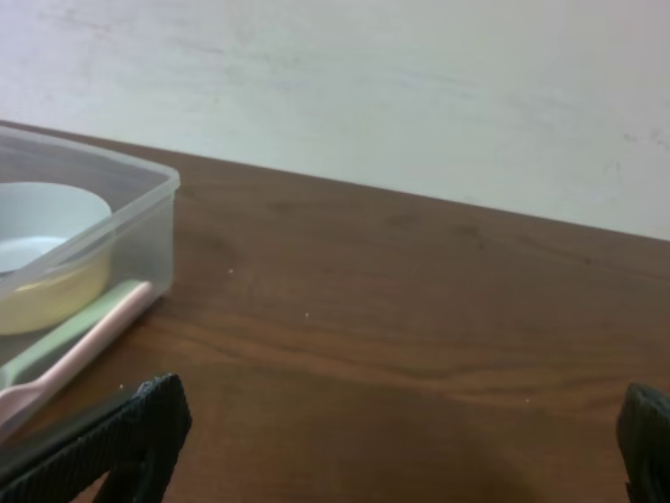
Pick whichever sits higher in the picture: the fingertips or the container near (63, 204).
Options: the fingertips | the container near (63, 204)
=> the container near (63, 204)
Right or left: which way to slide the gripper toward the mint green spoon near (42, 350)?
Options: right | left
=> left
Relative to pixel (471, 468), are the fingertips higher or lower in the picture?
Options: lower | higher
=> higher
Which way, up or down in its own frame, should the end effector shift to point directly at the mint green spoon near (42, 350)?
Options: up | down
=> down
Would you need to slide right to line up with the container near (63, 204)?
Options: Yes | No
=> No
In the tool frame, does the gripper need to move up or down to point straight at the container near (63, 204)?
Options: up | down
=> down
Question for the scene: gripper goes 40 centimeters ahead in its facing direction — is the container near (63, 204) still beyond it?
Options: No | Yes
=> No
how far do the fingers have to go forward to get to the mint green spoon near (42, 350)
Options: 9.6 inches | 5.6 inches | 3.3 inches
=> 5.6 inches
